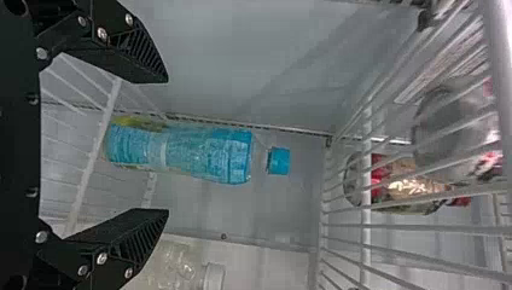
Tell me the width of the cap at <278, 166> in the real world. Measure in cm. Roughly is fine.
I'd say 2 centimetres.
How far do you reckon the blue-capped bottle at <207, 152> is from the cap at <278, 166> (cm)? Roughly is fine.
Estimated: 8 centimetres.
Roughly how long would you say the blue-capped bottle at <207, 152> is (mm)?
About 201 millimetres, I think.
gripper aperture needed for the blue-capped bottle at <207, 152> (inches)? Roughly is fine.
Looks like 2 inches.
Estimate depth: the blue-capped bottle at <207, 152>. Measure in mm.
Roughly 274 millimetres from the viewpoint.
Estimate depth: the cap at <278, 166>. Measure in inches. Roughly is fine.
Depth: 11 inches.
